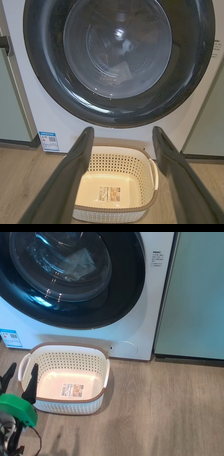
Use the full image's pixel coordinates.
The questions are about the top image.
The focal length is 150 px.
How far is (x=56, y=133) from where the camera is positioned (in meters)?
0.62

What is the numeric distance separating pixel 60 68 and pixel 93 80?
0.10 metres

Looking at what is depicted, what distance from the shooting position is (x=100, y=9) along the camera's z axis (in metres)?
0.38

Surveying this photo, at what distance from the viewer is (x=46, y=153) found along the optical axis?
2.425 feet

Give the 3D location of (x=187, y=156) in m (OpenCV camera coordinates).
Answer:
(0.339, 0.199, 0.666)

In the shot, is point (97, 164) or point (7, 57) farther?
point (97, 164)

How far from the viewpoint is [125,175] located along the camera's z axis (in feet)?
2.06

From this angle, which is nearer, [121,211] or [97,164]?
[121,211]

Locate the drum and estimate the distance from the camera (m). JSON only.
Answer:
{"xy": [112, 40], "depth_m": 0.423}

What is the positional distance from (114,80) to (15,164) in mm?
574

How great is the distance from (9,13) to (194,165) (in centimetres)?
87.2

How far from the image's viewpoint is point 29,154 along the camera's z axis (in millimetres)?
732

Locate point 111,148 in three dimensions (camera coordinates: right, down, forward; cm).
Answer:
(-0.3, 14.2, 58.9)

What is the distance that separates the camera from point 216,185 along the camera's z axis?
0.60 metres

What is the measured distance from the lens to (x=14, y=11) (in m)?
0.38

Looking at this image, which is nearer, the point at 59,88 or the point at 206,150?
the point at 59,88

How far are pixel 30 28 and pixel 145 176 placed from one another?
56.2cm

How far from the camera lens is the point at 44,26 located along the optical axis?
0.38 meters
